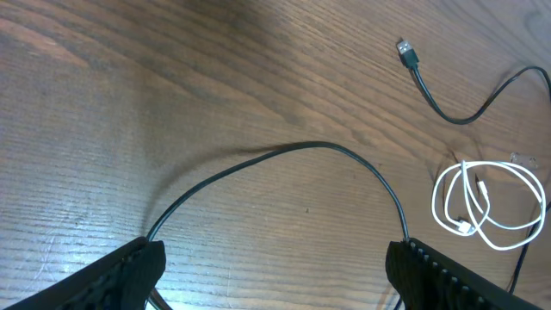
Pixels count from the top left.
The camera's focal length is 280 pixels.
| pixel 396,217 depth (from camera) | 33.1 cm. |
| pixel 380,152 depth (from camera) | 31.7 cm. |
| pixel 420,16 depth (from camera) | 33.7 cm. |
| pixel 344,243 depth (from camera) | 30.1 cm. |
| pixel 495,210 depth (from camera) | 41.6 cm. |
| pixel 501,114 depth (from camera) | 41.4 cm. |
